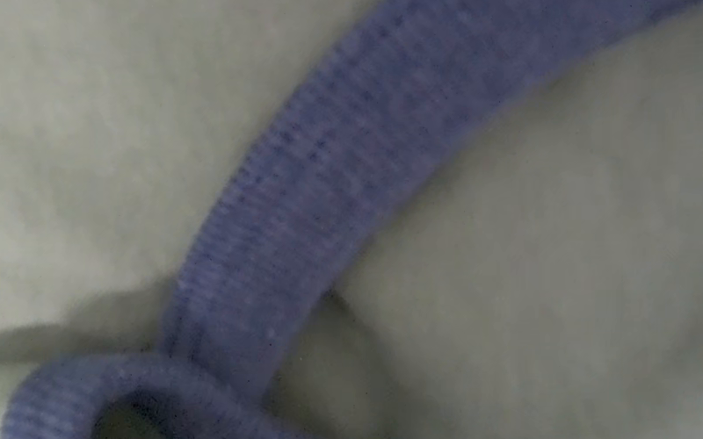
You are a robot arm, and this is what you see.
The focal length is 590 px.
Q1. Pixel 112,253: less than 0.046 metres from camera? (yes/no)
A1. No

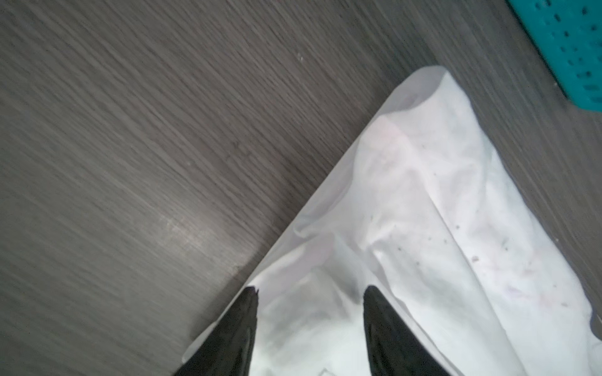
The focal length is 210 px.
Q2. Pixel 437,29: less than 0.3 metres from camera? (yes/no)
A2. Yes

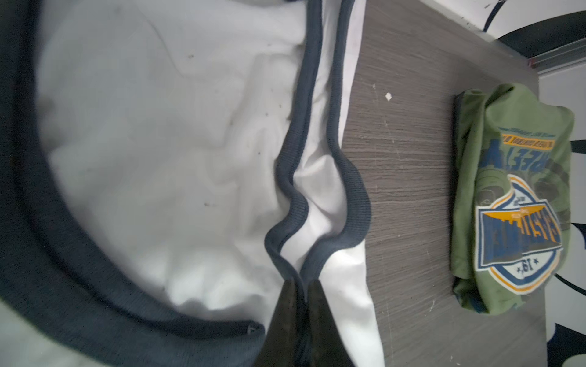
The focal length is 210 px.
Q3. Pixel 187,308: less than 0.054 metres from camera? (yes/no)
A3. No

